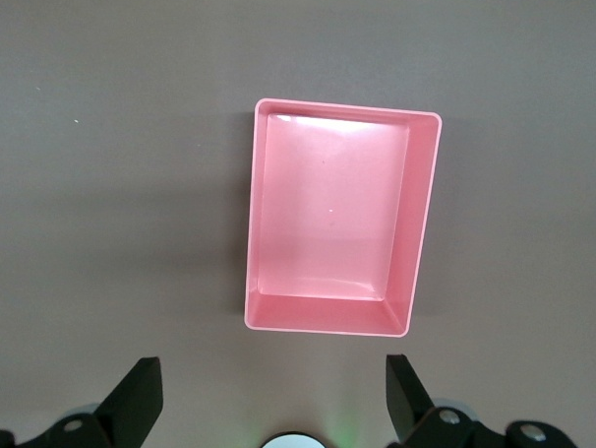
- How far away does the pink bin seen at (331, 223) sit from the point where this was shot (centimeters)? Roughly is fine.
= 62
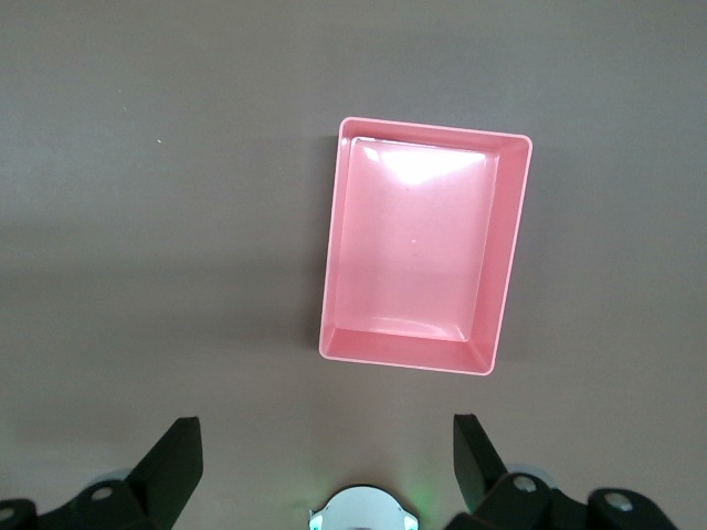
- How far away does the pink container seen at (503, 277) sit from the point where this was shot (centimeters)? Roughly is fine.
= 58
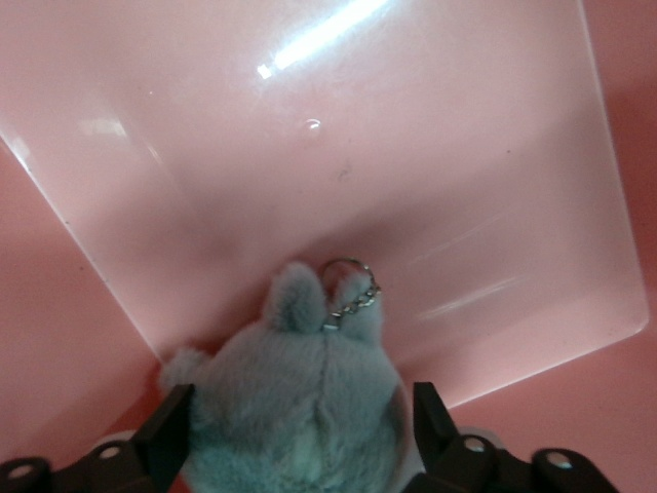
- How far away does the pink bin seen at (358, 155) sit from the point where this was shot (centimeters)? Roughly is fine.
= 16
